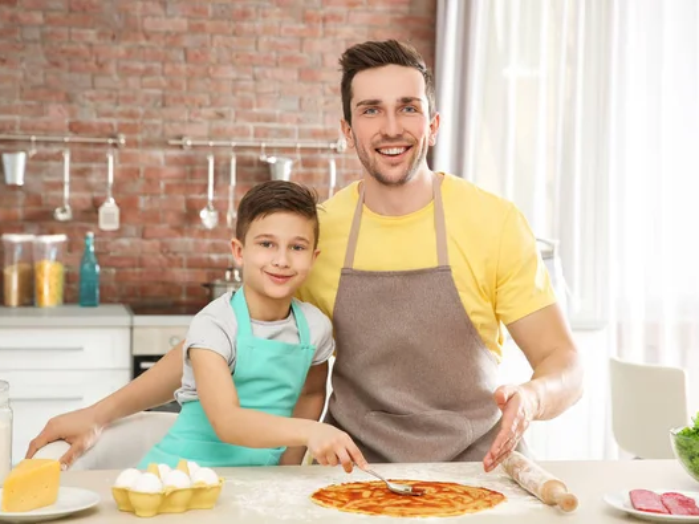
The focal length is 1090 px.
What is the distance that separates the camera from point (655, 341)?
4.10m

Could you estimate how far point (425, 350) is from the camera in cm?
223

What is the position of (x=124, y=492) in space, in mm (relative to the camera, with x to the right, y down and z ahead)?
(-315, 322, 1519)

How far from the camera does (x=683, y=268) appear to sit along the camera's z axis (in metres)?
4.05

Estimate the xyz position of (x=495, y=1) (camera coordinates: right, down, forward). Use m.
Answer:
(0.61, -1.08, 4.53)

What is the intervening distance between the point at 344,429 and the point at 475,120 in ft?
8.28

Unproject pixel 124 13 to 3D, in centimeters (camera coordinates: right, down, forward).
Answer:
(-95, -104, 457)

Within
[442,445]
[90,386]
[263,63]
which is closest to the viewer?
[442,445]

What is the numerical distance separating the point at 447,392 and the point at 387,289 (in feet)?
0.80

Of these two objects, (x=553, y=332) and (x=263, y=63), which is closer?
(x=553, y=332)

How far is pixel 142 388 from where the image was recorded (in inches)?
85.2

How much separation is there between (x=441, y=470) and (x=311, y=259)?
0.52m

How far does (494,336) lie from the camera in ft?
7.59

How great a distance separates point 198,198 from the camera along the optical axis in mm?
4664

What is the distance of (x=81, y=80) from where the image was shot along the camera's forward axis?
14.9 feet

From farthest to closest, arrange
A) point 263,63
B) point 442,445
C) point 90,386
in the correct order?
1. point 263,63
2. point 90,386
3. point 442,445

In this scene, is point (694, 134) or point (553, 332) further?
point (694, 134)

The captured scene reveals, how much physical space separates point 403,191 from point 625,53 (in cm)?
218

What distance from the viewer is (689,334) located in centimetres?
403

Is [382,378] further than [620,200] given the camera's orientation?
No

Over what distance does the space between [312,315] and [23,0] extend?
9.47ft

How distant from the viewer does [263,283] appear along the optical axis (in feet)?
6.81

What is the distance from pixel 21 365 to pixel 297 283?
2.13 meters
